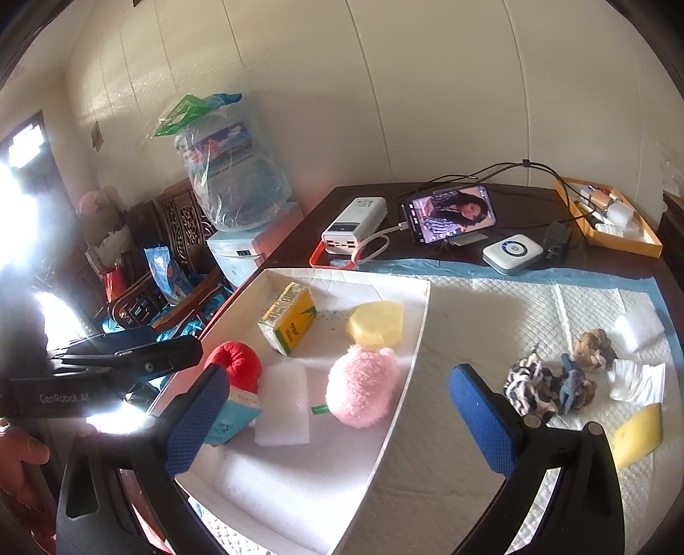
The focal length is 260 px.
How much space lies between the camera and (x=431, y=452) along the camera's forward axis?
0.603 ft

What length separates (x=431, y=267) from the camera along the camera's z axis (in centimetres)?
36.5

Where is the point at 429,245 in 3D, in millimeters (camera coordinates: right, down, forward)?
(145, -70, 403)

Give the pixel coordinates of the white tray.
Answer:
(417, 337)

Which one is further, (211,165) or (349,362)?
(211,165)

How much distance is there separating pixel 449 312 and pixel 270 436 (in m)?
0.24

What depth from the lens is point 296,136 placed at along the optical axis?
2.352ft

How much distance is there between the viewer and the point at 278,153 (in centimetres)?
78.3

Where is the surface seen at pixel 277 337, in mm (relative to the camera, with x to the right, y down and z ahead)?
(-68, 53, 281)

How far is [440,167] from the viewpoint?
0.62 m

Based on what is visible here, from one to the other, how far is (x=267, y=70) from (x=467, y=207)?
71.2 centimetres

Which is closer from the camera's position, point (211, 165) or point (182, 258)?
point (211, 165)

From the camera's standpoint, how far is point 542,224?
37.7 cm

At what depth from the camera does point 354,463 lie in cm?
19.1

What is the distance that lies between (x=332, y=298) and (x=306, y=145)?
590 mm

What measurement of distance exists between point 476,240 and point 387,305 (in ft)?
0.63

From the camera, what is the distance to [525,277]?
11.74 inches

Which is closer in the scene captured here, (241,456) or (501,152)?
(241,456)
